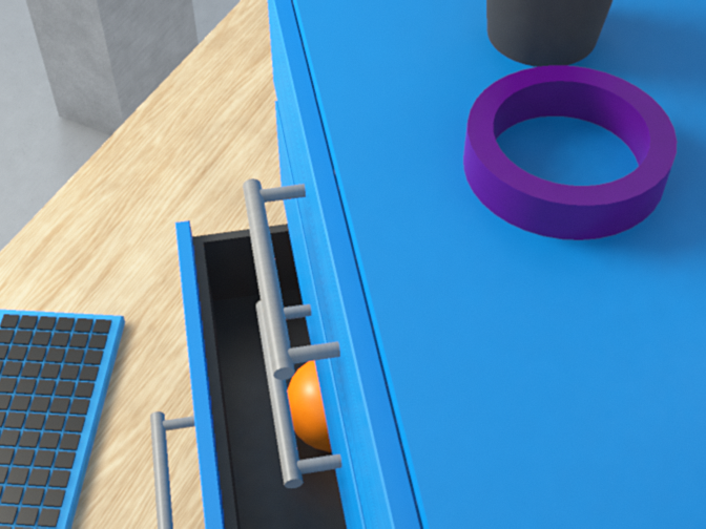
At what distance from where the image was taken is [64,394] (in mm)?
973

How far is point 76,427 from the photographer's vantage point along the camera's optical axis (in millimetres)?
949

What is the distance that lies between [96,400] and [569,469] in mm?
651

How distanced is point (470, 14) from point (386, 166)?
0.455 feet

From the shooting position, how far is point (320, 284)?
58.4 cm

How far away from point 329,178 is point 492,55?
12.5 centimetres

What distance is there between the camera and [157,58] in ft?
7.96

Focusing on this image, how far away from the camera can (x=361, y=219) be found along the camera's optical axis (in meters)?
0.50

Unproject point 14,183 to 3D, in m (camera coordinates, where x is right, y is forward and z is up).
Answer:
(-0.779, 2.353, 0.187)

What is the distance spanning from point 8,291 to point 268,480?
1.432 feet

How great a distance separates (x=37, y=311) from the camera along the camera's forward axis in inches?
41.06

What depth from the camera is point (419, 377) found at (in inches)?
17.40

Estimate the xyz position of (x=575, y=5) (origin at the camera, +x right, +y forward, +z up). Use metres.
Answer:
(0.116, 0.540, 0.135)

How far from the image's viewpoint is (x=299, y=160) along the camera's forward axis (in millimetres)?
608

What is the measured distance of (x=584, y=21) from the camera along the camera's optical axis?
552 mm

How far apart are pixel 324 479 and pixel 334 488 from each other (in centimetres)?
1.1

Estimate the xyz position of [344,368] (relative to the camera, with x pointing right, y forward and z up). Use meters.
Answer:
(-0.004, 0.518, -0.053)

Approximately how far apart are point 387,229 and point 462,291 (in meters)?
0.05
